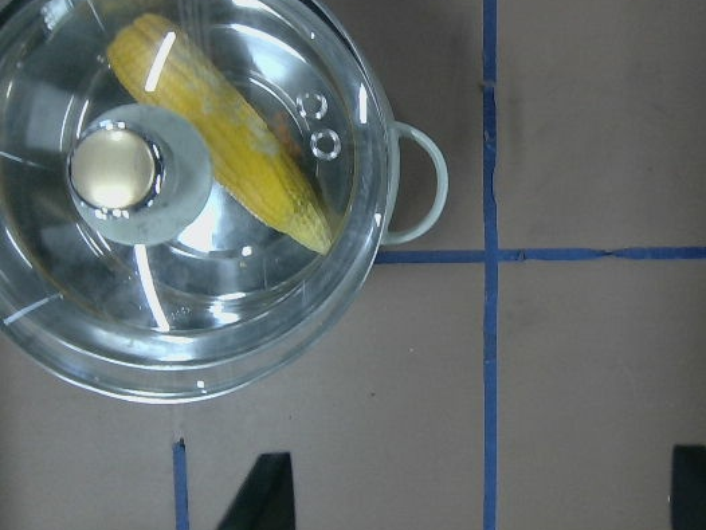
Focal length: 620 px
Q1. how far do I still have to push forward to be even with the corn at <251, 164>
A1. 23.2 centimeters.

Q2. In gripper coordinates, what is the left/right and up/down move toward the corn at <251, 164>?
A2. 12.3 centimeters to the left, 7.7 centimeters up.

